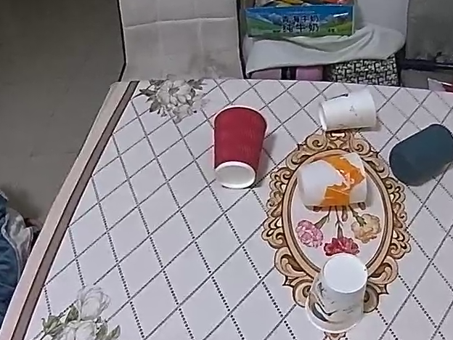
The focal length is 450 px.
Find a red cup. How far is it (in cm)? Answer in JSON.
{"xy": [242, 126], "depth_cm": 67.4}
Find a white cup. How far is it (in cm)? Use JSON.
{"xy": [354, 110], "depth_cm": 73.2}
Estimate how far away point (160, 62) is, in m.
1.44
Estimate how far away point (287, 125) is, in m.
0.78
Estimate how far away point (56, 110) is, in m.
1.93
